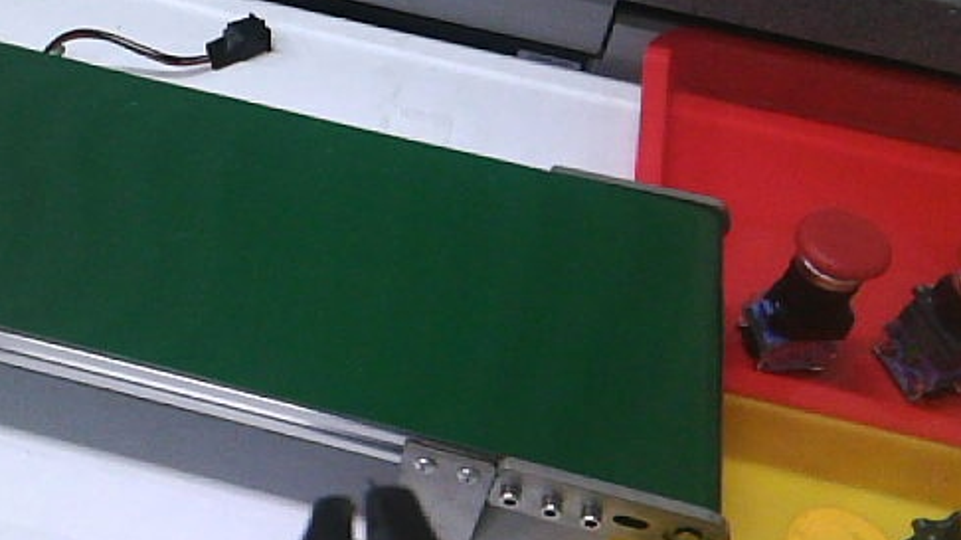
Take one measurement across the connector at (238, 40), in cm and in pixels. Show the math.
True size ≈ 3.7 cm
Endpoints: (208, 53), (267, 29)
Size in the image = √((267 − 208)² + (53 − 29)²) = 64 px
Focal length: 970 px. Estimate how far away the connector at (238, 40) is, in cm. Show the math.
Distance from the camera = focal length × true size / size in the image = 970 × 3.7 / 64 = 56.1 cm
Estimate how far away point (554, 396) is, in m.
0.354
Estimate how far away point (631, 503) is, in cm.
33.1
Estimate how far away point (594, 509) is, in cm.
33.7
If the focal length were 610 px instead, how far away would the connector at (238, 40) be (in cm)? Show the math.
Distance from the camera = focal length × true size / size in the image = 610 × 3.7 / 64 = 35.3 cm
